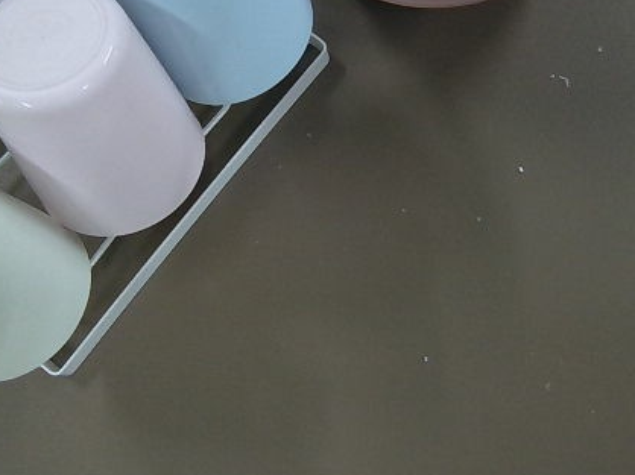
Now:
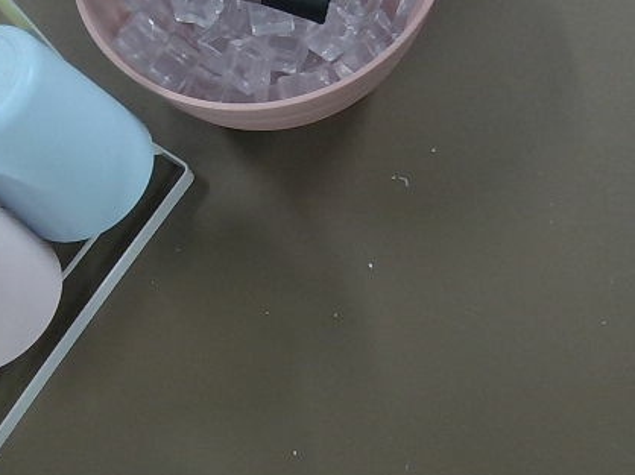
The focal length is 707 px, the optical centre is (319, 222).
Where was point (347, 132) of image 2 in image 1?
[503, 23]
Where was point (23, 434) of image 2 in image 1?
[136, 312]
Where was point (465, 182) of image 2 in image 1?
[634, 88]
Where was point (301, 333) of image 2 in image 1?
[438, 235]
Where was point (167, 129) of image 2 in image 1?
hidden
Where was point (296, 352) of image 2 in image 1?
[432, 255]
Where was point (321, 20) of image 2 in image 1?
out of view
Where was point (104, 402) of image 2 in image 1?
[221, 288]
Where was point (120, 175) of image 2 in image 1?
[282, 32]
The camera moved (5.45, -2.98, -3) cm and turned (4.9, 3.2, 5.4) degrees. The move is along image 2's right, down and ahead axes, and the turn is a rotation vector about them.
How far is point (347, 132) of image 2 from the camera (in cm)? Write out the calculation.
Same point in image 1: (503, 23)
Lens distortion: small
With the camera's turn undone = (503, 23) rotated by (-4.9, -3.2, -5.4) degrees = (442, 75)
Shift in x = 442 - 347 = 95 px
Pixels from centre = 442 - 319 = 123 px
Depth = (focal length * move right - pixels from centre * move ahead) / shift = (707 * 5.45 - 123 * (-3)) / 95 = (3853.15 - (-369)) / 95 = 4222.15 / 95 = 44.4 cm
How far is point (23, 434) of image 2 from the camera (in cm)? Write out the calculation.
Same point in image 1: (136, 312)
Lens distortion: small
With the camera's turn undone = (136, 312) rotated by (-4.9, -3.2, -5.4) degrees = (103, 396)
Shift in x = 103 - 23 = 80 px
Pixels from centre = 103 - 319 = -216 px
Depth = (focal length * move right - pixels from centre * move ahead) / shift = (707 * 5.45 - (-216) * (-3)) / 80 = (3853.15 - 648) / 80 = 3205.15 / 80 = 40.1 cm
